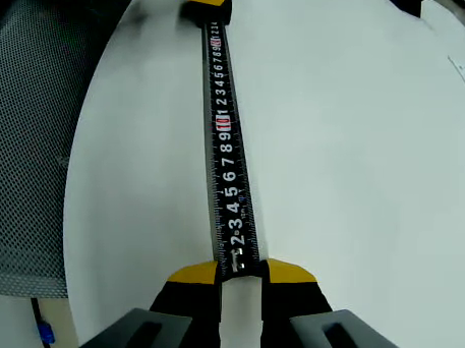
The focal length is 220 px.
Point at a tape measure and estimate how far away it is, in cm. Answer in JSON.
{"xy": [230, 195], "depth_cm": 12.6}
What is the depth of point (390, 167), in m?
0.145
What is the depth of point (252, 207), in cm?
13.7
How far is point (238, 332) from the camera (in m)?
0.105
